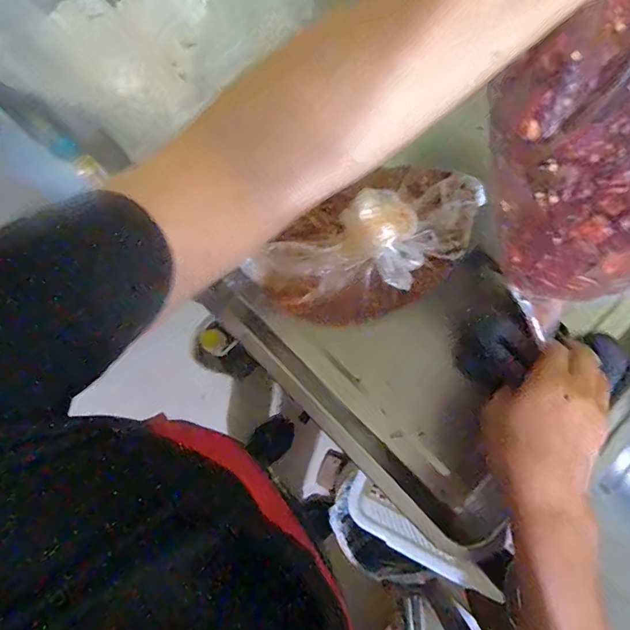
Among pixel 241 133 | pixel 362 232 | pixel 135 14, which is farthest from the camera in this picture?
pixel 135 14

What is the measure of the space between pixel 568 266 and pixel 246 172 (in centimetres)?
20.0

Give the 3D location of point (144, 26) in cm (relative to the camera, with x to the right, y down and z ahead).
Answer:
(-17.2, -29.1, 45.6)

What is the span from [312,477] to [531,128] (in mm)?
1206

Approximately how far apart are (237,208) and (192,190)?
0.027 m

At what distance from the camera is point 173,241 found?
0.265 meters

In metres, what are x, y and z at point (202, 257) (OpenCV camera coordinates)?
(-0.068, -0.035, 0.273)

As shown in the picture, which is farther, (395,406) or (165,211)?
(395,406)

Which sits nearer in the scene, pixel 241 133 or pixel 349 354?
pixel 241 133

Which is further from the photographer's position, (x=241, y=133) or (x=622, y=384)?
(x=622, y=384)

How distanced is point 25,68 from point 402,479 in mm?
445

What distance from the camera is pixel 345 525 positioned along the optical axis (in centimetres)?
100.4

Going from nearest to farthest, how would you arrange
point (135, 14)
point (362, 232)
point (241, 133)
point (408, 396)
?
point (241, 133)
point (362, 232)
point (408, 396)
point (135, 14)

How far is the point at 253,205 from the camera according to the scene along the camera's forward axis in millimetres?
270

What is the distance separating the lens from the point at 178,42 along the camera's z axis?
0.470 m

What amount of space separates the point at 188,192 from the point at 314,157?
76 mm

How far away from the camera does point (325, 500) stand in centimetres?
126.8

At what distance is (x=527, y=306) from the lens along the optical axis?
1.070ft

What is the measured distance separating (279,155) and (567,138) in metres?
0.155

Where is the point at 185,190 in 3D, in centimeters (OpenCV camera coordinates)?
(-7.5, -7.2, 26.2)

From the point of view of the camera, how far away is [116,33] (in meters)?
0.446

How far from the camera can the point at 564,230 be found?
0.844 ft

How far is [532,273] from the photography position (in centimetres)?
29.1
